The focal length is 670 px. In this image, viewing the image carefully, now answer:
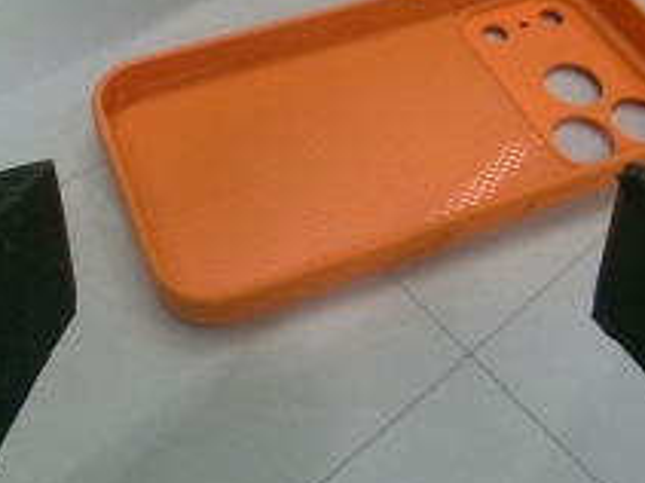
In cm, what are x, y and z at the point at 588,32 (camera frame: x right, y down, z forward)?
(7.9, -6.3, 20.3)

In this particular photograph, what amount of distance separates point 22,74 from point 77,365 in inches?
3.43

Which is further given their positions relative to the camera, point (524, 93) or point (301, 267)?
point (524, 93)

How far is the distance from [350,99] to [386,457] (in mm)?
94

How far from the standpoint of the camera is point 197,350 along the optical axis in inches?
5.46

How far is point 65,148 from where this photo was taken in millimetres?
164

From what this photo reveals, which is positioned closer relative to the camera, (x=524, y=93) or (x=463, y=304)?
(x=463, y=304)

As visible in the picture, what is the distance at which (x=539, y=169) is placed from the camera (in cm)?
17.3

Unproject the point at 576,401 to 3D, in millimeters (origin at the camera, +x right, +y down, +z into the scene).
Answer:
(53, 34, 142)

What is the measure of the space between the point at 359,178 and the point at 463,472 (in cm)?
7.3

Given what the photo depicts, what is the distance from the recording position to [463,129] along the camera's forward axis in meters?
0.178

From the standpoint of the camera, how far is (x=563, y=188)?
0.162 meters

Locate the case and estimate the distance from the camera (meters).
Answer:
(408, 132), 0.176 meters

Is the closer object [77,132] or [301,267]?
[301,267]

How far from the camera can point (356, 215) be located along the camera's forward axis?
16.0 cm

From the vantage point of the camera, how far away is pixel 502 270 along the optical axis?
15.8cm

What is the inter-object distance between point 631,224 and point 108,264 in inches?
4.20

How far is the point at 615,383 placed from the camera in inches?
5.72
